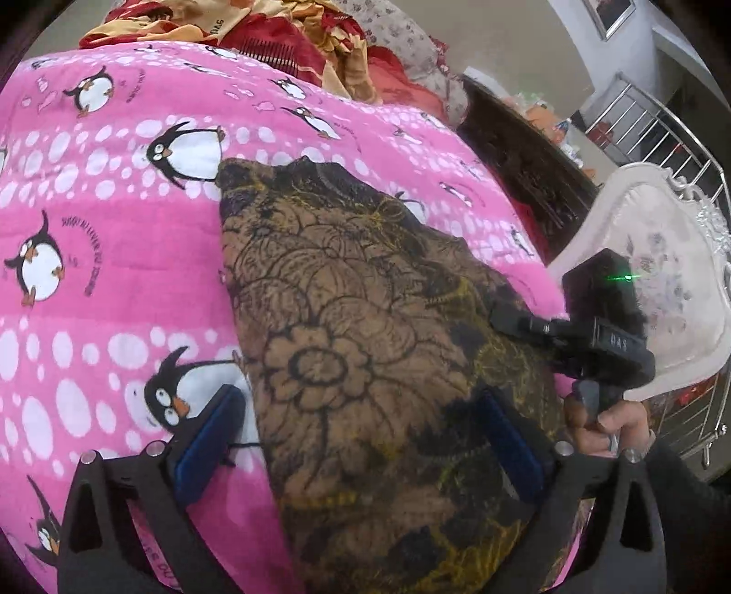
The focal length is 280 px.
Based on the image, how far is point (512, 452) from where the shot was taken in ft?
0.250

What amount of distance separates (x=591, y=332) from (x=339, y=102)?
0.377m

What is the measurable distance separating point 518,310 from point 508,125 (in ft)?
3.828

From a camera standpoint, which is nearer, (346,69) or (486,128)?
(346,69)

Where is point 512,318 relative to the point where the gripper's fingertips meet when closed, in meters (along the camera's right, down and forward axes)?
(0.099, -0.027, 0.034)

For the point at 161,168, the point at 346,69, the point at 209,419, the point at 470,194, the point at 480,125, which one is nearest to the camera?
the point at 209,419

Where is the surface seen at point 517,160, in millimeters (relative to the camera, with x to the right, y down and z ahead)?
(631, -590, 897)

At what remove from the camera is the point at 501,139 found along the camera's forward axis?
3.042 feet

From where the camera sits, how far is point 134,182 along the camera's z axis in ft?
0.323

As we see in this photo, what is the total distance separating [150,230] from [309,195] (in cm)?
8.7

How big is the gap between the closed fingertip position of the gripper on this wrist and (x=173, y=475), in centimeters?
9.3

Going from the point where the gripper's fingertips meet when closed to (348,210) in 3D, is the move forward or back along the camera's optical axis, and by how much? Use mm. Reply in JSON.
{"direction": "forward", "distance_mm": 27}

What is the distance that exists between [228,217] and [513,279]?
271 millimetres

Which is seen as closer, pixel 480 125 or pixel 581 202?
pixel 581 202

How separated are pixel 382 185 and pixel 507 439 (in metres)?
0.188

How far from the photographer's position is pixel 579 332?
0.143 meters

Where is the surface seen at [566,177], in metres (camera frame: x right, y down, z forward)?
(0.758, -0.476, 0.750)

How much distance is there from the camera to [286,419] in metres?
0.088

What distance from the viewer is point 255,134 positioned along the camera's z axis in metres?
0.144

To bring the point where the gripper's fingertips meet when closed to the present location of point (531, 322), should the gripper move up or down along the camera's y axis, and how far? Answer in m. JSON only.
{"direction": "up", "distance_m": 0.024}

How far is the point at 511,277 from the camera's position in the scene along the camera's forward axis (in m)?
0.268

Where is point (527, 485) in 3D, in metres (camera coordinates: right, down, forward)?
(0.052, 0.056, 0.062)

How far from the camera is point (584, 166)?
1121 mm

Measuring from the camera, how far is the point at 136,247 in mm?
91

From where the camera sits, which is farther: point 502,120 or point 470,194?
point 502,120

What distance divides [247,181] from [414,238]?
0.112 meters

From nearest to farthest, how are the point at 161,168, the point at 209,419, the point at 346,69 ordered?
1. the point at 209,419
2. the point at 161,168
3. the point at 346,69
